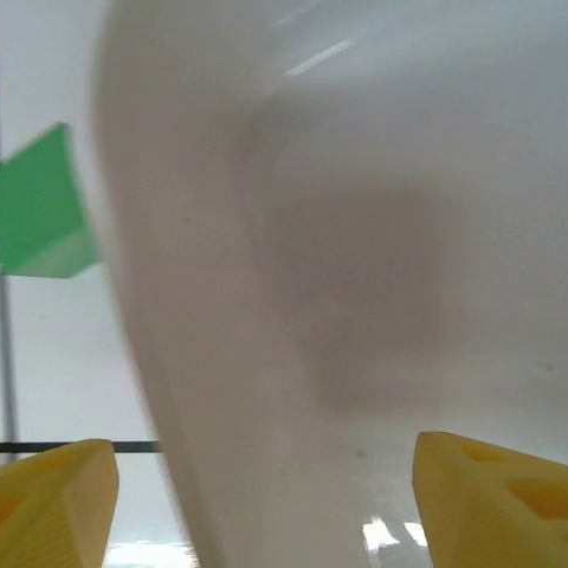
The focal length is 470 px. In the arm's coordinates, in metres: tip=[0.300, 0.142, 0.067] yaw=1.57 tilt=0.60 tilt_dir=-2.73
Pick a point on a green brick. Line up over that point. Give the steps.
Green brick: at (34, 219)
Where the gripper would land: (308, 411)
Gap right in the image ≈ -0.074 m
Gap up in the image ≈ 0.060 m
Image right, in the arm's axes = (cos(yaw), sin(yaw)) = (cos(1.57), sin(1.57)) = (0.001, 1.000)
Image up, in the arm's axes = (-sin(yaw), cos(yaw)) = (-1.000, 0.001)
Move = gap right × image right + gap up × image up = -0.074 × (0.001, 1.000) + 0.060 × (-1.000, 0.001) = (-0.060, -0.074) m
Goal = tip + move = (0.300, 0.142) + (-0.060, -0.074) = (0.240, 0.068) m
Distance to move = √((-0.060)² + (-0.074)²) = 0.095 m
Lined up before the move (within 0.02 m)? 0.095 ≥ 0.02, so no
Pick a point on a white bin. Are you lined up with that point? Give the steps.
White bin: at (348, 237)
Where the gripper would land: (308, 411)
Gap right in the image ≈ 0.014 m
Gap up in the image ≈ 0.054 m
Image right, in the arm's axes = (cos(yaw), sin(yaw)) = (cos(1.57), sin(1.57)) = (0.001, 1.000)
Image up, in the arm's axes = (-sin(yaw), cos(yaw)) = (-1.000, 0.001)
Move = gap right × image right + gap up × image up = 0.014 × (0.001, 1.000) + 0.054 × (-1.000, 0.001) = (-0.054, 0.014) m
Goal = tip + move = (0.300, 0.142) + (-0.054, 0.014) = (0.246, 0.156) m
Distance to move = √((-0.054)² + 0.014²) = 0.056 m
Lined up (within 0.02 m)? 0.056 ≥ 0.02, so no
